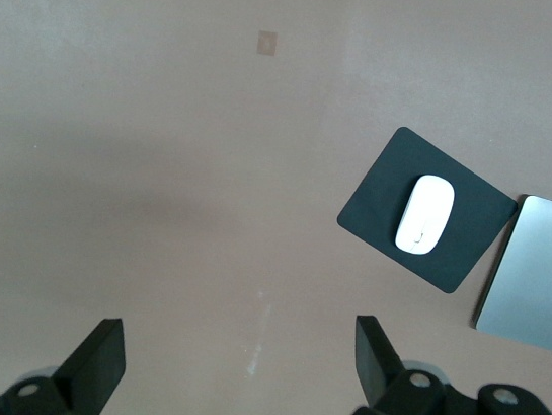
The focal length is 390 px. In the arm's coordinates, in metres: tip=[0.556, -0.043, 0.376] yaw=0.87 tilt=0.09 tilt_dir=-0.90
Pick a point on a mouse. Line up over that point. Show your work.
Mouse: at (428, 207)
Where the gripper would land: (263, 172)
Offset right in the image ≈ 0.221 m
Offset up in the image ≈ -0.050 m
Image right, in the arm's axes = (cos(yaw), sin(yaw)) = (cos(0.87), sin(0.87)) = (0.645, 0.764)
Image up, in the arm's axes = (-sin(yaw), cos(yaw)) = (-0.764, 0.645)
Move = offset right * image right + offset up * image up = 0.221 * (0.645, 0.764) + (-0.050) * (-0.764, 0.645) = (0.181, 0.137) m
Goal = tip + move = (0.556, -0.043) + (0.181, 0.137) = (0.737, 0.094) m
Length of the move = sqrt(0.181^2 + 0.137^2) = 0.227 m
Lined up before the move (within 0.02 m)? 0.227 >= 0.02, so no
